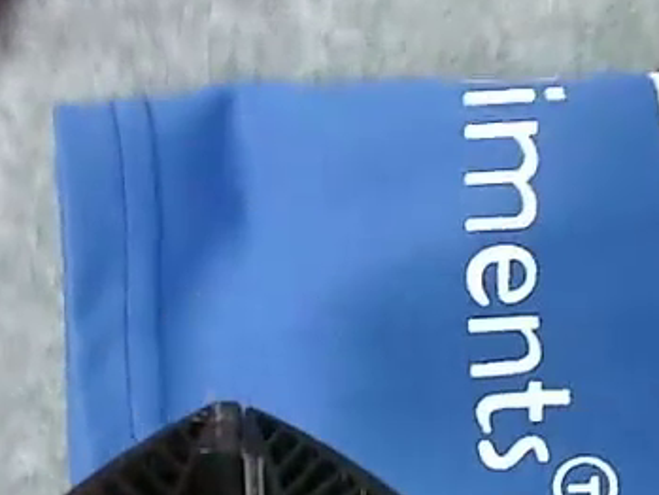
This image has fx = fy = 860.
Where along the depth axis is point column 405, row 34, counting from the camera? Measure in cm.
16.9
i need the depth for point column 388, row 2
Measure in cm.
16.9
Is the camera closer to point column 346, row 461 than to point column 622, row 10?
Yes.
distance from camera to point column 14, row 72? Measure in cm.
16.5
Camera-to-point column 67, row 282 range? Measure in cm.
16.1
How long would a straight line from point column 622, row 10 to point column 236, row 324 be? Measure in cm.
9.5
